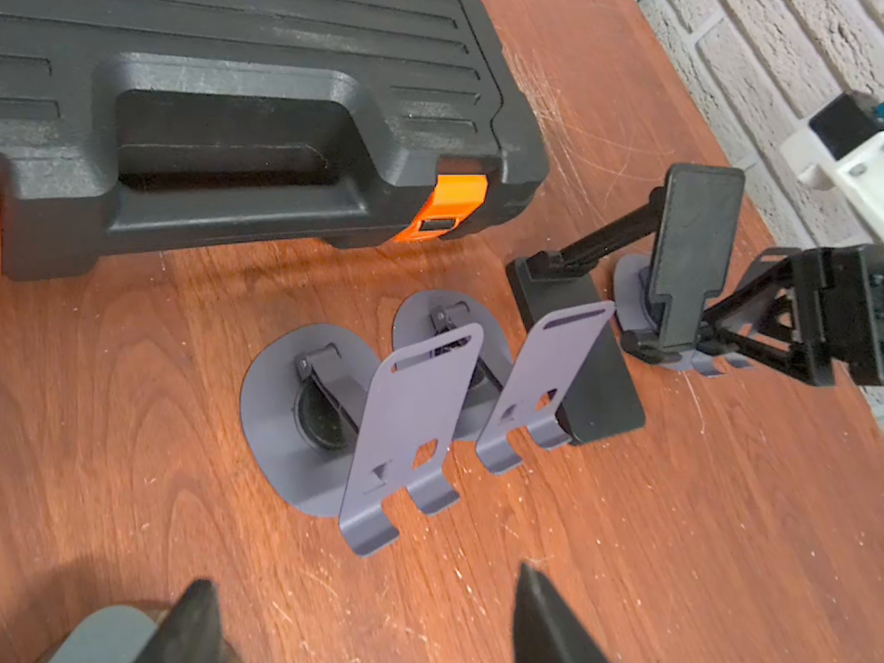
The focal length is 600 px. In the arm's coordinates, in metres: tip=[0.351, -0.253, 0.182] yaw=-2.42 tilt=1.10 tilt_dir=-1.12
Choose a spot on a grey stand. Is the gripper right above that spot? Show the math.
Grey stand: pixel (429, 312)
Spot straight below the gripper: (163, 632)
Offset right in the image ≈ 0.122 m
Offset up in the image ≈ 0.149 m
Image right, in the arm's axes = (cos(yaw), sin(yaw)) = (cos(-2.42), sin(-2.42)) = (-0.751, -0.661)
Image up, in the arm's axes = (-sin(yaw), cos(yaw)) = (0.661, -0.751)
Move = offset right × image right + offset up × image up = 0.122 × (-0.751, -0.661) + 0.149 × (0.661, -0.751) = (0.007, -0.193) m
Goal = tip + move = (0.351, -0.253) + (0.007, -0.193) = (0.358, -0.446) m
Distance to move = √(0.007² + (-0.193)²) = 0.193 m
Lined up (within 0.02 m)? 0.193 ≥ 0.02, so no
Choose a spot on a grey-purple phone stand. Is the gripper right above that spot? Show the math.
Grey-purple phone stand: pixel (335, 438)
Spot straight below the gripper: (163, 632)
Offset right in the image ≈ 0.065 m
Offset up in the image ≈ 0.074 m
Image right, in the arm's axes = (cos(yaw), sin(yaw)) = (cos(-2.42), sin(-2.42)) = (-0.751, -0.661)
Image up, in the arm's axes = (-sin(yaw), cos(yaw)) = (0.661, -0.751)
Move = offset right × image right + offset up × image up = 0.065 × (-0.751, -0.661) + 0.074 × (0.661, -0.751) = (0.000, -0.099) m
Goal = tip + move = (0.351, -0.253) + (0.000, -0.099) = (0.351, -0.352) m
Distance to move = √(0.000² + (-0.099)²) = 0.099 m
Lined up (within 0.02 m)? 0.099 ≥ 0.02, so no
